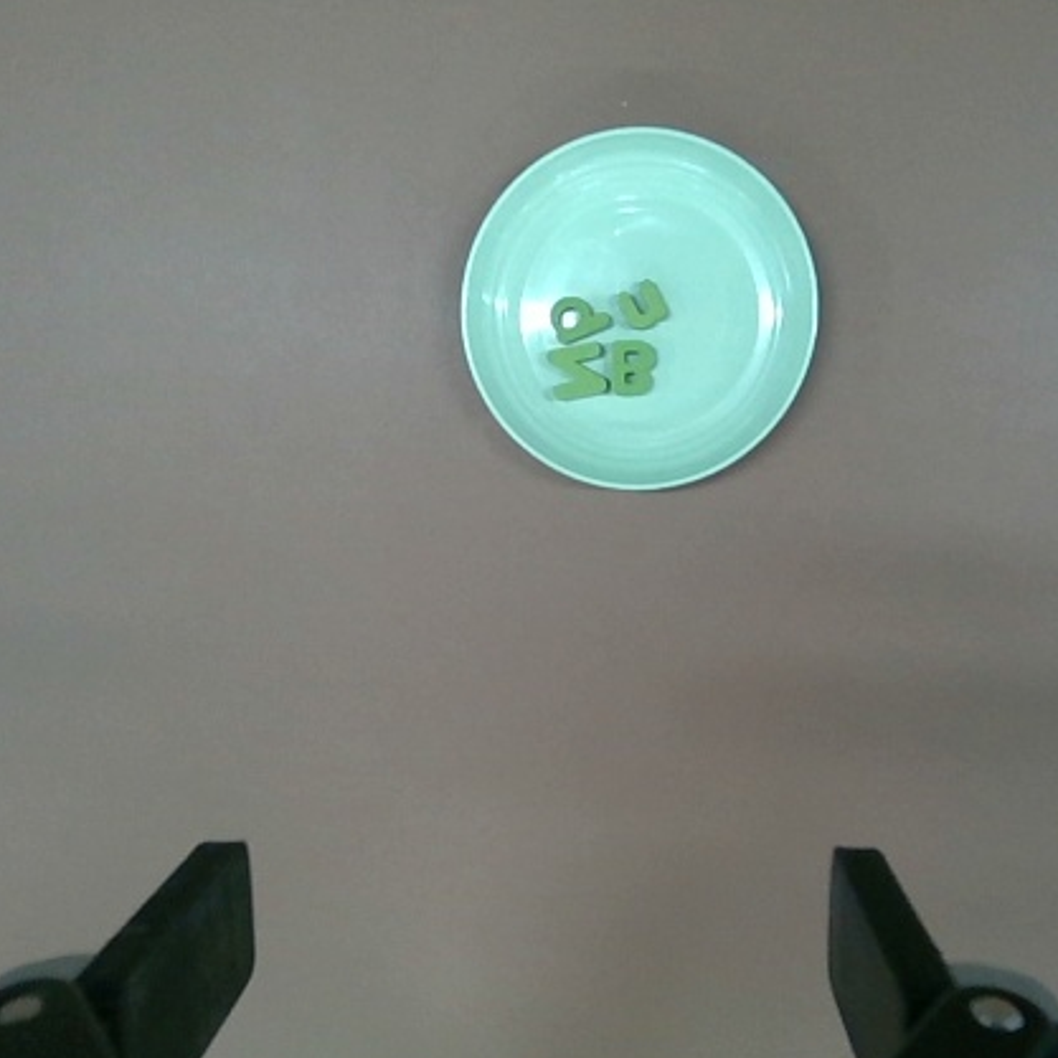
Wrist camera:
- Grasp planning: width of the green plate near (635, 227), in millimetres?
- About 198 mm across.
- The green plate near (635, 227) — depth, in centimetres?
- 56.2 cm or so.
